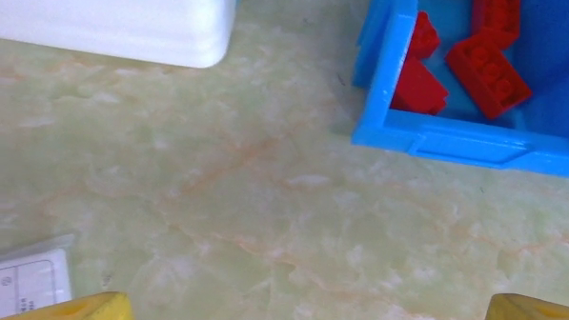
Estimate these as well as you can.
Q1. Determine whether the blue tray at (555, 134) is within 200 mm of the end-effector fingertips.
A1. No

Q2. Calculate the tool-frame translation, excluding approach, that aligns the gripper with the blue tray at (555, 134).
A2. Right 168 mm and down 29 mm

